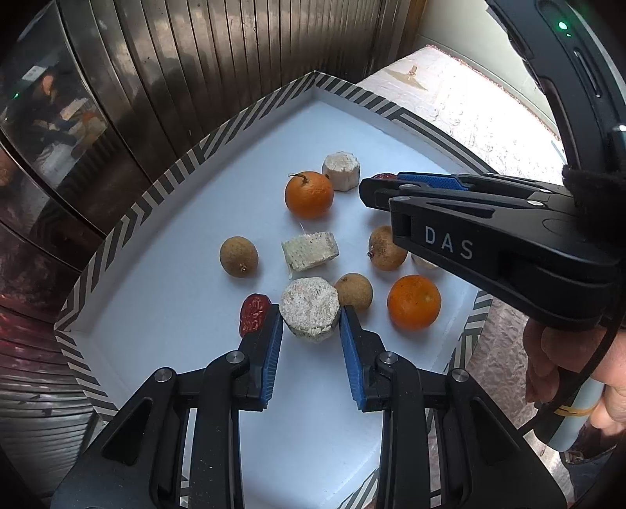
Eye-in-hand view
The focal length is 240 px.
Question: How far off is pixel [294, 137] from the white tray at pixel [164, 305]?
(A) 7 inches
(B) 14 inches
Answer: A

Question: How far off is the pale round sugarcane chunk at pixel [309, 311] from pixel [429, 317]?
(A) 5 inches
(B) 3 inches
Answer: B

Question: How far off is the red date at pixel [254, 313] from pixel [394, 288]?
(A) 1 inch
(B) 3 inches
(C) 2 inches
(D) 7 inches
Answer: B

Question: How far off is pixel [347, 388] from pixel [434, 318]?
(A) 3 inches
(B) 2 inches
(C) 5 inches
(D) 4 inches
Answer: A

